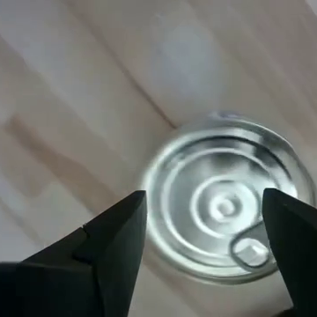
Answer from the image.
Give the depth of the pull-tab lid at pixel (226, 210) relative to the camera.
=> Roughly 0.169 m.
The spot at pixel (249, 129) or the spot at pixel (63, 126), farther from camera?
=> The spot at pixel (63, 126).
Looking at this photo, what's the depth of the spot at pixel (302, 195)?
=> Roughly 0.162 m.
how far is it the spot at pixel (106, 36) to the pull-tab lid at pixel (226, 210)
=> Roughly 0.122 m.
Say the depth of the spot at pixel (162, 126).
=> Roughly 0.172 m.
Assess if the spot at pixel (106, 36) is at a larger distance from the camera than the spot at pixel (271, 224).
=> Yep.
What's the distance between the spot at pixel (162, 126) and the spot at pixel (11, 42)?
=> Roughly 0.102 m.
